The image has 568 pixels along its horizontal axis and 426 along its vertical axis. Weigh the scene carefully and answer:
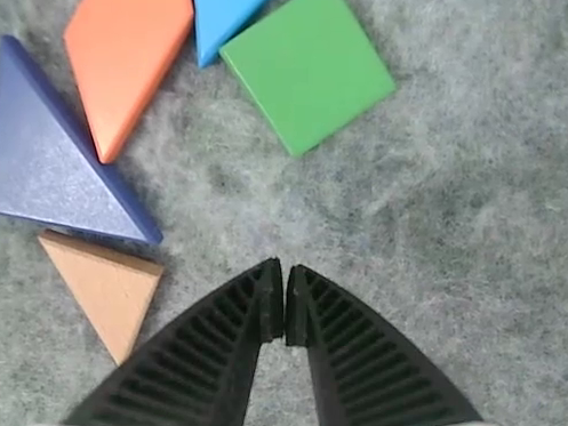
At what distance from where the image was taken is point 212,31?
13.7 centimetres

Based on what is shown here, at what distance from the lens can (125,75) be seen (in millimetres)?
139

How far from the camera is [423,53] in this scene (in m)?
0.145

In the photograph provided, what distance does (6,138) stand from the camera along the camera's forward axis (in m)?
0.144

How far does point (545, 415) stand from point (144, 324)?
0.138 m

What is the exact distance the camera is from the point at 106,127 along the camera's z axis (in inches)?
5.62

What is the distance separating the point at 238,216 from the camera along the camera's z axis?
0.157 metres

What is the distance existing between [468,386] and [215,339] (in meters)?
0.109

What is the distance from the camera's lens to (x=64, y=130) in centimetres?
14.3

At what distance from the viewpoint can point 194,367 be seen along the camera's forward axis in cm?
9.4

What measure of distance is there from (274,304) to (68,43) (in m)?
0.087

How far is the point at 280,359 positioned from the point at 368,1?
11.2 cm

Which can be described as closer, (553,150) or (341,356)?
(341,356)

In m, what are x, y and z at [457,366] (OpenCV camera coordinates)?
(0.058, 0.051, 0.170)

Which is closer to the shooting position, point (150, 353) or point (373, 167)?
point (150, 353)

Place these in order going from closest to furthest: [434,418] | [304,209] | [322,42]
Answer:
[434,418], [322,42], [304,209]

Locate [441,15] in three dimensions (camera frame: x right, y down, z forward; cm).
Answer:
(4.5, -5.6, 14.2)

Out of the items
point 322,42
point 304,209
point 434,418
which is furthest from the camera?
point 304,209

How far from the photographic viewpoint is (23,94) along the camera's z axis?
0.463 feet

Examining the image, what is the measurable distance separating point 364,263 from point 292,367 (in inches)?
1.64

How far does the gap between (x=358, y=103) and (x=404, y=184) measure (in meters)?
0.031

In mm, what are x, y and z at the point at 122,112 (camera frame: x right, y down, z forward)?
(-43, -27, 142)

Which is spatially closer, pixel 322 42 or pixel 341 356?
pixel 341 356
